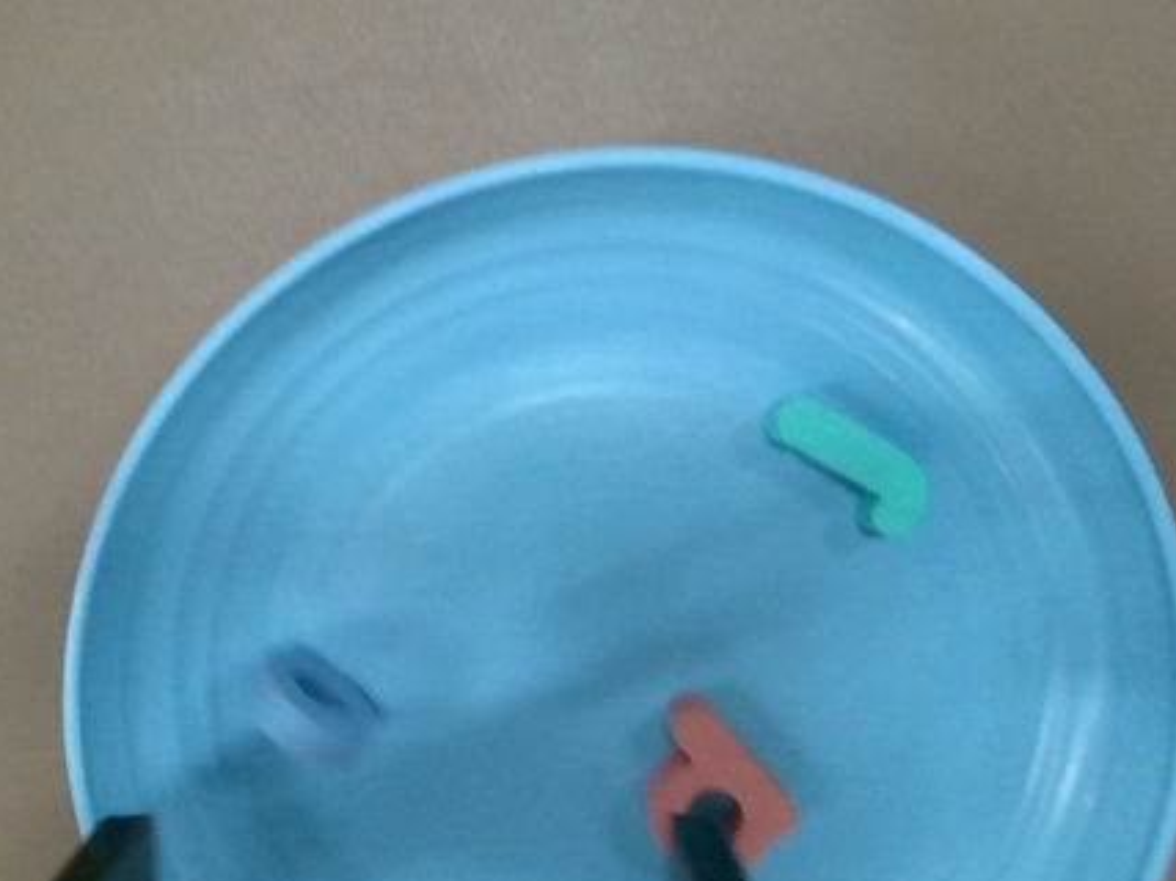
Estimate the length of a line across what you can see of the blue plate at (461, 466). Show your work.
Real size: about 19.2 cm
Edges: (66, 742), (1163, 499)
Size in pixels = sqrt((1163 - 66)^2 + (742 - 499)^2) = 1124 px
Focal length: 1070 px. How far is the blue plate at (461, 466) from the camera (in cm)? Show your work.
Distance from the camera = focal length * real size / size in pixels = 1070 * 19.2 / 1124 = 18.3 cm
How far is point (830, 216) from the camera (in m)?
0.178
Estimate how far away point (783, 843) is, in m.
0.206
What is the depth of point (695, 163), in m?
0.175
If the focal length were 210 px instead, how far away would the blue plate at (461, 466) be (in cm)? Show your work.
Distance from the camera = focal length * real size / size in pixels = 210 * 19.2 / 1124 = 3.6 cm
